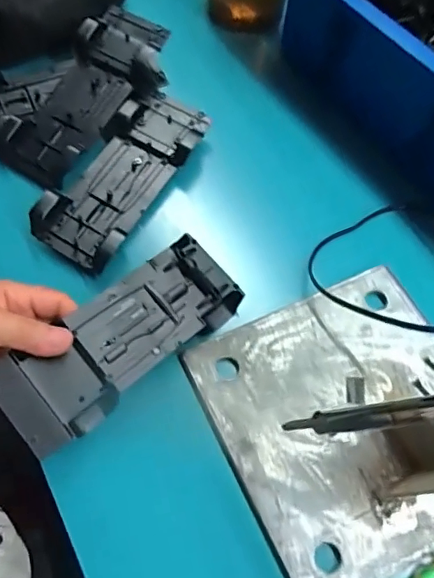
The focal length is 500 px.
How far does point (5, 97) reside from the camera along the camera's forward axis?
1.546 ft

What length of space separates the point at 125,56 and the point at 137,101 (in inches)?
1.98

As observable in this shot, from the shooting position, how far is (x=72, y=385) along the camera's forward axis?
34.5 cm

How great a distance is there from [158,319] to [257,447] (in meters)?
0.119

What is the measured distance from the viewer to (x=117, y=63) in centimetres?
47.8

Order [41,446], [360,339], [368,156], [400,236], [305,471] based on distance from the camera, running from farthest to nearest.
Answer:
[368,156], [400,236], [360,339], [305,471], [41,446]

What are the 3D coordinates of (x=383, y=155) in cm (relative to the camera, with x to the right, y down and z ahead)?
(16.8, -13.6, 52.3)

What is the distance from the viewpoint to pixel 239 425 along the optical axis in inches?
14.61

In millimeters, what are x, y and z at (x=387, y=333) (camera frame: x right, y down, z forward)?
(139, 37, 426)

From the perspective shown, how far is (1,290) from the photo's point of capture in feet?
1.145

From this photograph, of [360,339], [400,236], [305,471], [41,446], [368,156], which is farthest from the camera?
[368,156]

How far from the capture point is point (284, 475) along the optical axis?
14.22 inches

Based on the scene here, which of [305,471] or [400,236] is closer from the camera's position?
[305,471]

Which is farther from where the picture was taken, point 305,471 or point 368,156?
point 368,156

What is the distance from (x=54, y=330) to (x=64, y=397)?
4.7cm

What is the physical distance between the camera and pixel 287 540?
34.3cm

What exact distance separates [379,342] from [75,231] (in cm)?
27.0

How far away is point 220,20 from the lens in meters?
0.606

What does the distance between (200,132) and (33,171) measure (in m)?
0.161

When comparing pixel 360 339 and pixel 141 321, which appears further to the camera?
pixel 360 339

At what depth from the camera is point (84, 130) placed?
46.2 centimetres

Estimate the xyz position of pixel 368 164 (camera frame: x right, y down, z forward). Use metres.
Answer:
(0.157, -0.132, 0.540)

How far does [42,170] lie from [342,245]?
28.1 centimetres
